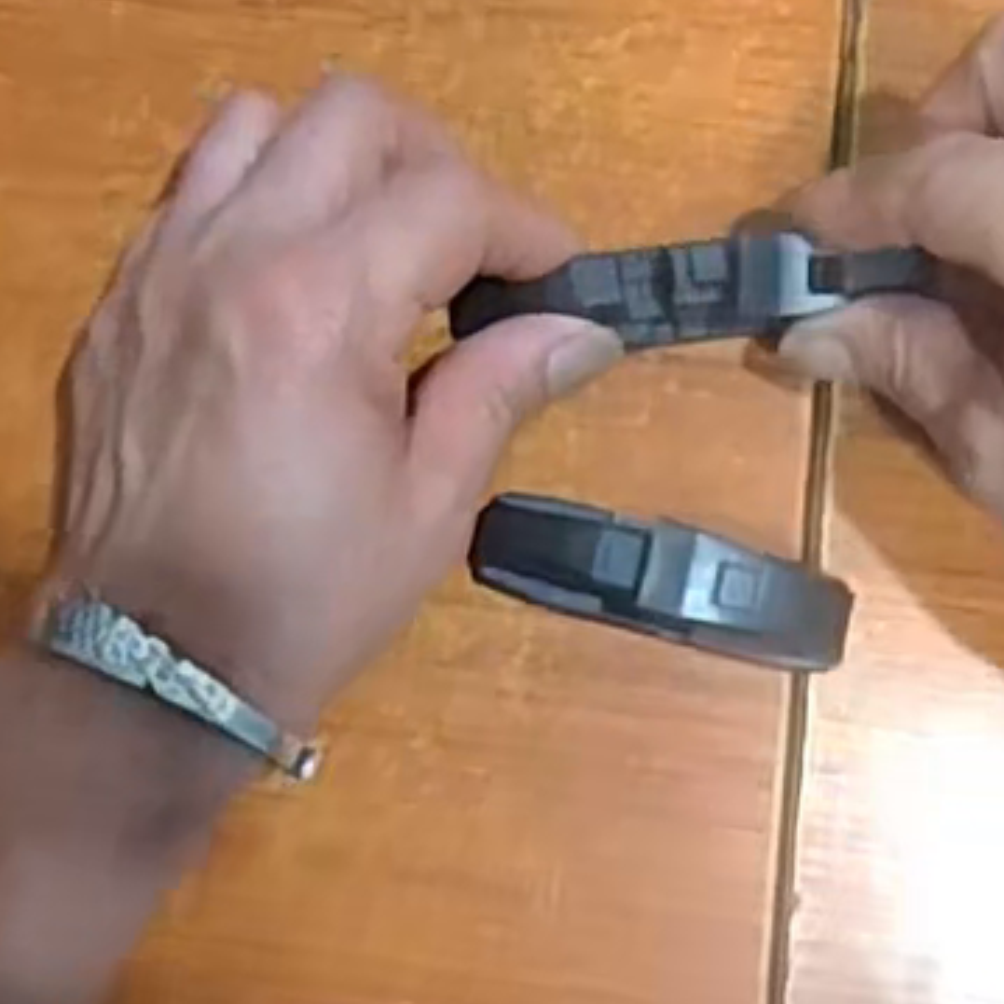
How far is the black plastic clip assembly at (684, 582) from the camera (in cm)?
32.9
